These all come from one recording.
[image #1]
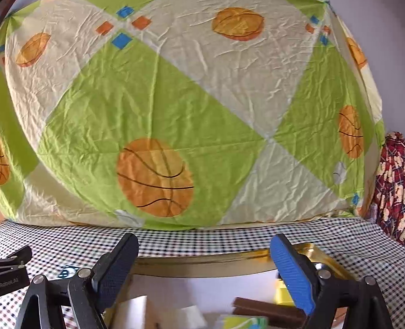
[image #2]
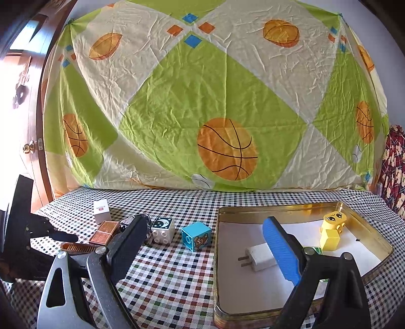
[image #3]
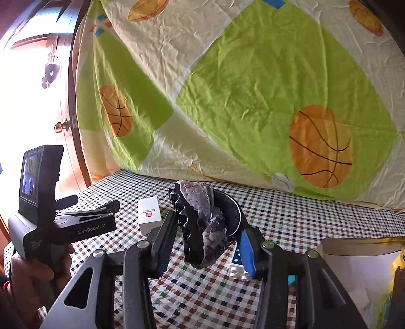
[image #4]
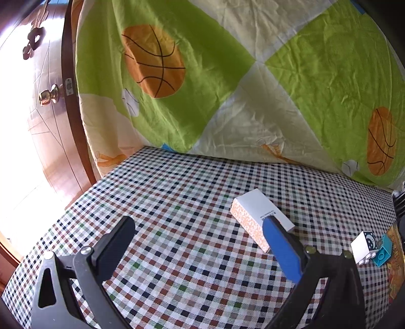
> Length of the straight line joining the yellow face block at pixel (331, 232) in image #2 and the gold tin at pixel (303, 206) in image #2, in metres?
0.086 metres
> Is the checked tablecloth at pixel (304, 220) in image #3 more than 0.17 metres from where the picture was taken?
yes
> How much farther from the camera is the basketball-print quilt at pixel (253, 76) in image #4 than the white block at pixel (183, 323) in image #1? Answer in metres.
0.083 metres
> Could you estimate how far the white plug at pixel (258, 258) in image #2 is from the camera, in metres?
0.178 metres
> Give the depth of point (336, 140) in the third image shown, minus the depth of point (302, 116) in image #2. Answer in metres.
-0.137 metres
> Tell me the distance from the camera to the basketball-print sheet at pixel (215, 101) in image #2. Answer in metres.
0.354 metres
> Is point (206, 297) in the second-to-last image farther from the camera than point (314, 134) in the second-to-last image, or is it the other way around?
point (314, 134) in the second-to-last image
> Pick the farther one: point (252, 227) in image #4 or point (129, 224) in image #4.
point (252, 227) in image #4
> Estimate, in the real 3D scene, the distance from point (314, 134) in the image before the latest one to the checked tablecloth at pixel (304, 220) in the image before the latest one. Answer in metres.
0.165 metres
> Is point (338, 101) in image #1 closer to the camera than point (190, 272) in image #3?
no
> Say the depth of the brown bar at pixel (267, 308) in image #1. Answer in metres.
0.142 metres
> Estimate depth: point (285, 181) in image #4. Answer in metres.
0.256 metres
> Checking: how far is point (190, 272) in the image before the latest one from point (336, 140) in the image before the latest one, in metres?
0.332 metres
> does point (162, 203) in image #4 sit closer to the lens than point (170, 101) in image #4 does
yes
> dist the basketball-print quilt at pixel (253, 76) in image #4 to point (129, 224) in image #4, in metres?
0.273 metres
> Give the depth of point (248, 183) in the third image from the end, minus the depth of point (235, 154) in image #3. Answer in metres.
0.093 metres
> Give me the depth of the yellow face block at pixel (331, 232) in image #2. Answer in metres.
0.183 metres
